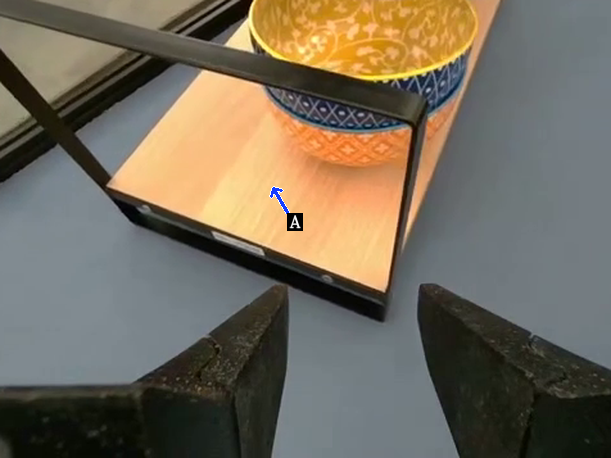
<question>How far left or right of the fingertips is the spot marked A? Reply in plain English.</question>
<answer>Taken left-right from the claw, the spot marked A is located 0.037 m to the left.</answer>
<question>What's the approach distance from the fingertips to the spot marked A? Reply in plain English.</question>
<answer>The gripper's remaining advance to be level with the spot marked A is 0.162 m.</answer>
